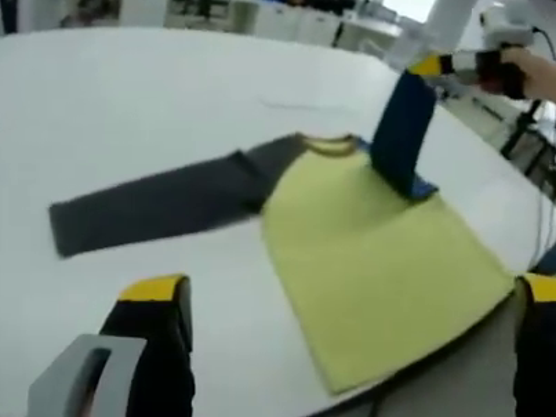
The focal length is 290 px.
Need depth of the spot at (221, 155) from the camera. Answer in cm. 47.5cm
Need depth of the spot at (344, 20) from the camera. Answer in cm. 227.5cm
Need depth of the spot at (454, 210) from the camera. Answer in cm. 48.1cm
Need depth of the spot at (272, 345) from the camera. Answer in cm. 27.7cm
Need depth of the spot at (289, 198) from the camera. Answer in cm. 43.0cm
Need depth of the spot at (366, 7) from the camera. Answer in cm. 304.3cm
